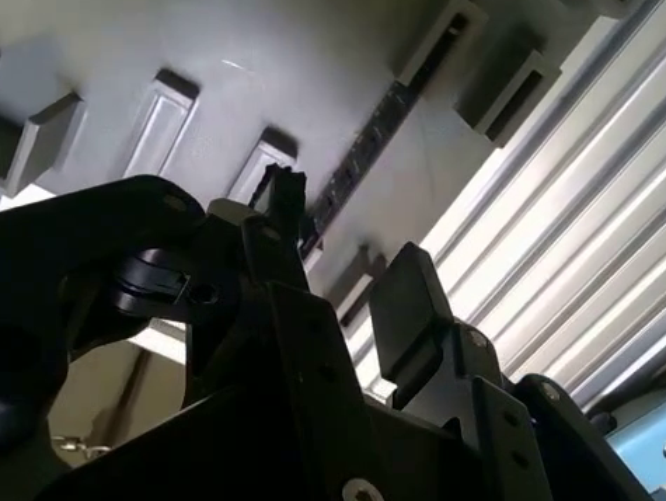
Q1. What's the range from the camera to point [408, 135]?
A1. The camera is separated from point [408, 135] by 236 mm.

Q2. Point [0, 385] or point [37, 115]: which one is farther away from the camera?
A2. Of point [0, 385] and point [37, 115], the one farther from the camera is point [37, 115].

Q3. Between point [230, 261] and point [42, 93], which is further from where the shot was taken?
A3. Between point [42, 93] and point [230, 261], the one lying at greater depth is point [42, 93].

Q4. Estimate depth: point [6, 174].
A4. In this image, the depth of point [6, 174] is roughly 207 mm.

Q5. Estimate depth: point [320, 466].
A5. The photo places point [320, 466] at a depth of 64 mm.

